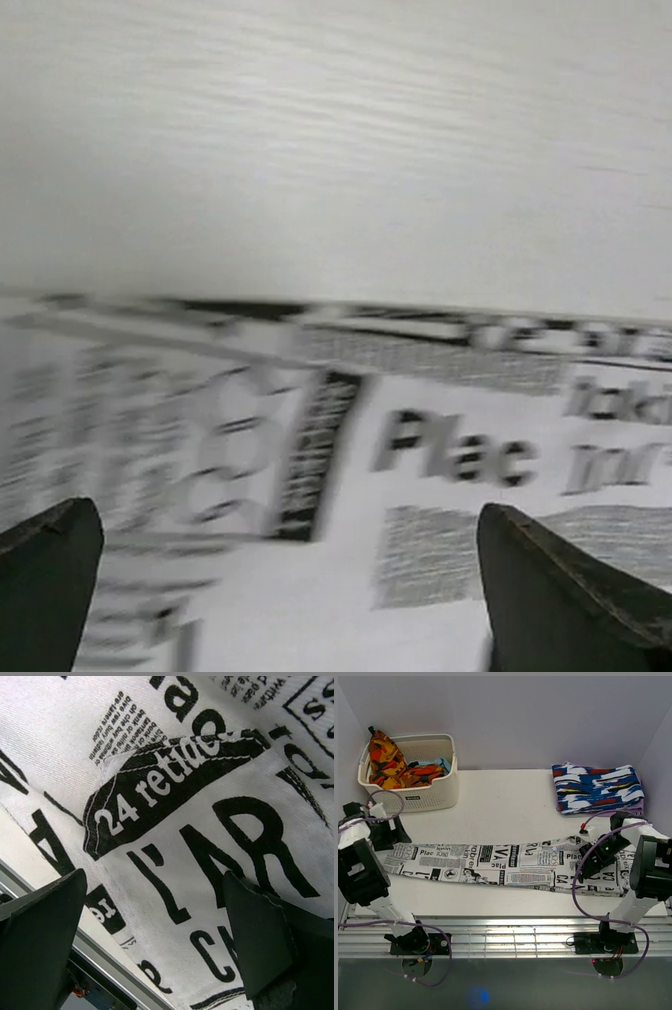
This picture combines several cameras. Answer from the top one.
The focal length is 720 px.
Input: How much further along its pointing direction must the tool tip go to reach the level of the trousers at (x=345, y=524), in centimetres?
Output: 4.2 centimetres
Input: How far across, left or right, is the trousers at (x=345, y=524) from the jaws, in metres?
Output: Right by 0.016 metres
